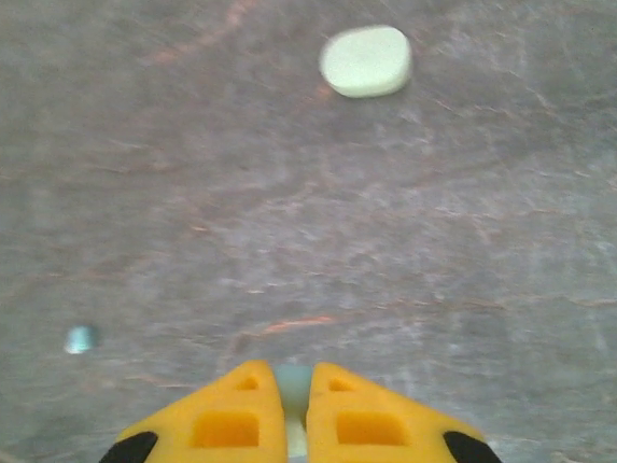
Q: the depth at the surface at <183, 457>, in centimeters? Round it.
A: 6cm
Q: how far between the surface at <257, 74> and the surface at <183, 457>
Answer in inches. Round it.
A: 13in
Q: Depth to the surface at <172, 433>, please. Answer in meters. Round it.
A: 0.06m
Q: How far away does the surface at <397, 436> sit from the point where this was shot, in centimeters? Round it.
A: 7cm
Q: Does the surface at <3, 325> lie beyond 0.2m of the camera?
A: Yes
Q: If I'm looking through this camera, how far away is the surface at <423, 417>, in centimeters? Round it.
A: 7cm
